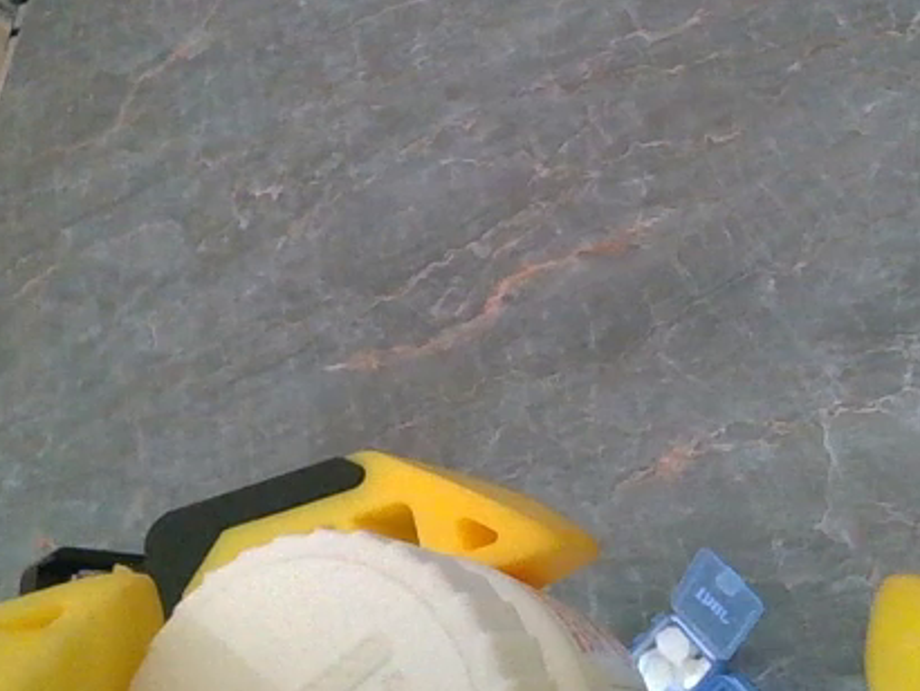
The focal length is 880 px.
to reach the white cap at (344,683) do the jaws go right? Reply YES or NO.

NO

